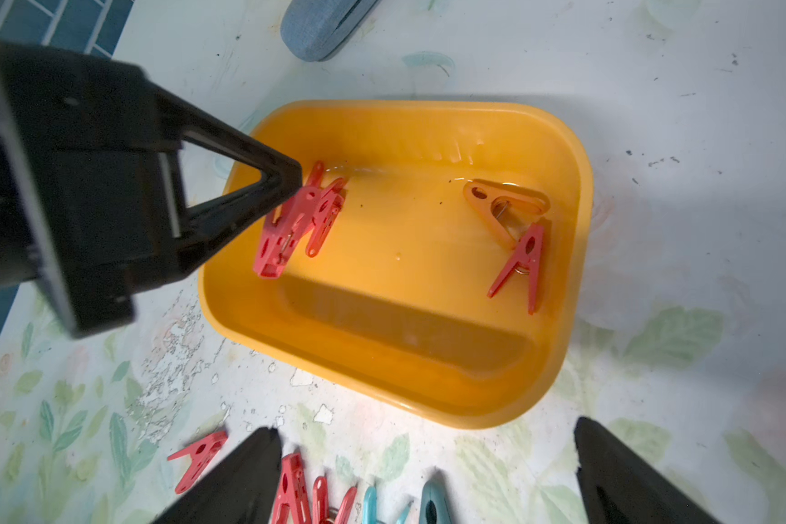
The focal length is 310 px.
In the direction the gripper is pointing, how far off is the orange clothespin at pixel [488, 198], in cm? That'd be 15.7cm.
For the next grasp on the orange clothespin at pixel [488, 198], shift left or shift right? For the orange clothespin at pixel [488, 198], it's right.
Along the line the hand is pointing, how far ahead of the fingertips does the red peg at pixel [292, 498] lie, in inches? Something like 2.5in.
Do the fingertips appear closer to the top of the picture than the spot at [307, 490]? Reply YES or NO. YES.
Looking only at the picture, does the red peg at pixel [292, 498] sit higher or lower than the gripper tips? The red peg at pixel [292, 498] is lower in the picture.
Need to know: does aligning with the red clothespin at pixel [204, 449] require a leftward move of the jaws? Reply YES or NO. YES
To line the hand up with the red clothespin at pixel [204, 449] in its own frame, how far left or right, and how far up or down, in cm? Shift 18.5cm left and 16.5cm down.
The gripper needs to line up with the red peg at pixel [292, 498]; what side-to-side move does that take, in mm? About 92mm left, I think.
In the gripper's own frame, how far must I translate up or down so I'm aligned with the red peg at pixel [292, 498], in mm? Move the gripper 154mm down.
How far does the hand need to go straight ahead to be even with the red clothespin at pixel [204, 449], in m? That'd be 0.104m.
